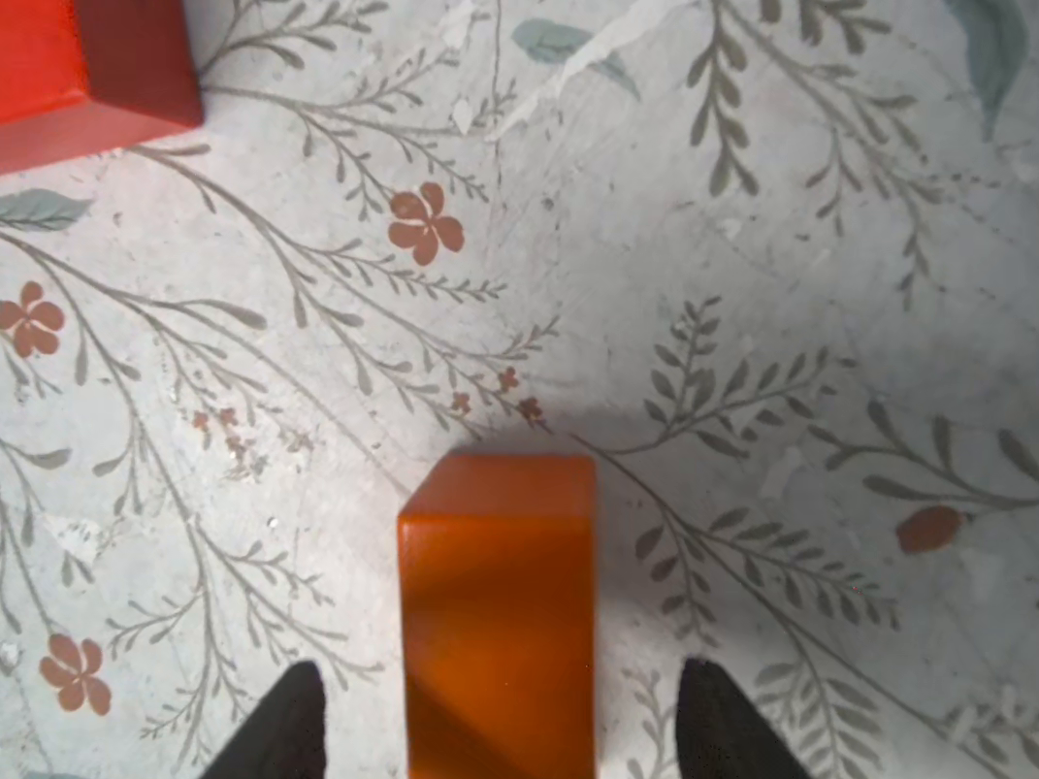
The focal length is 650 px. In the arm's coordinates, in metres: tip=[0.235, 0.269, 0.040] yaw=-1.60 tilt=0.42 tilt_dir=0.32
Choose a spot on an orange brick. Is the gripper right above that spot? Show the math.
Orange brick: pixel (502, 677)
Going straight down, the gripper lands at: (517, 690)
Error right in the picture ≈ -0.002 m
Error up in the picture ≈ 0.002 m
Picture right, in the arm's axes = (cos(yaw), sin(yaw)) = (cos(-1.60), sin(-1.60)) = (-0.029, -1.000)
Picture up, in the arm's axes = (-sin(yaw), cos(yaw)) = (1.000, -0.029)
Move = error right · picture right + error up · picture up = -0.002 · (-0.029, -1.000) + 0.002 · (1.000, -0.029) = (0.002, 0.002) m
Goal = tip + move = (0.235, 0.269) + (0.002, 0.002) = (0.237, 0.271) m
Length of the move = √(0.002² + 0.002²) = 0.003 m
Lined up (within 0.02 m)? 0.003 < 0.02, so yes
